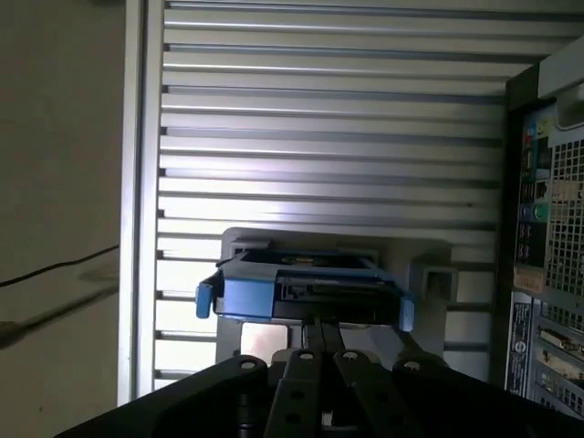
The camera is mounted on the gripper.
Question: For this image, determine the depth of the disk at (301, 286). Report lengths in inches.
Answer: 8 in

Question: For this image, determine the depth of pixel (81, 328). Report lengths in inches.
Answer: 46 in

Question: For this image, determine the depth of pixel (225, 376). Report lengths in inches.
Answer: 4 in

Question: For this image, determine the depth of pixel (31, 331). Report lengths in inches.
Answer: 46 in

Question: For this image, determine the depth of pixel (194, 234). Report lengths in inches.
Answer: 14 in

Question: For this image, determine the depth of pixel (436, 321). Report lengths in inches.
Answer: 13 in

